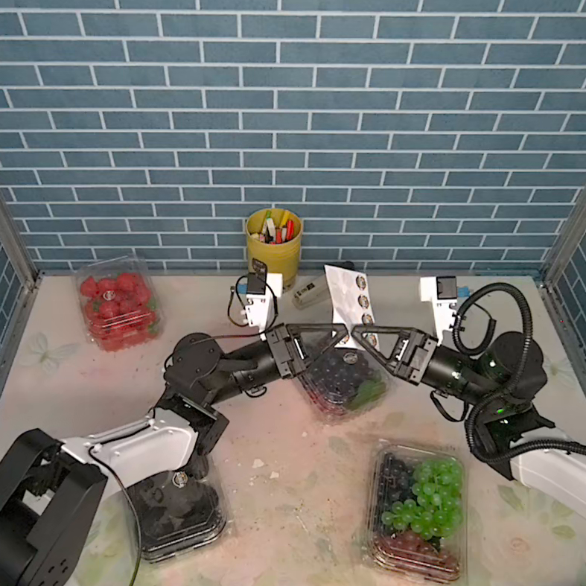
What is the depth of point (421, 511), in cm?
82.7
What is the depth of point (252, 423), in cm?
99.6
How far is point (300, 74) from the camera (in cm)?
92.2
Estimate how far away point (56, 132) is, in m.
1.006
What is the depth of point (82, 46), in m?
0.887
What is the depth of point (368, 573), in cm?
82.6
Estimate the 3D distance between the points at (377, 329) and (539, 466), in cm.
24.1
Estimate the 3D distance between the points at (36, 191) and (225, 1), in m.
0.532
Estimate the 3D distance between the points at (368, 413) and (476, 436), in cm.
34.3
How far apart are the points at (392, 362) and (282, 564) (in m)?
0.381
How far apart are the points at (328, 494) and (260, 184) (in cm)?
60.1
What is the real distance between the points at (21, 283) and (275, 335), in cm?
82.3
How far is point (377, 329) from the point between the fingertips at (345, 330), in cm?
4.1
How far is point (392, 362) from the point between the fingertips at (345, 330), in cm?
7.3
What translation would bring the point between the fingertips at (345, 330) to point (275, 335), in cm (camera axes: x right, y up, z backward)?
-9.2, -0.5, 4.3
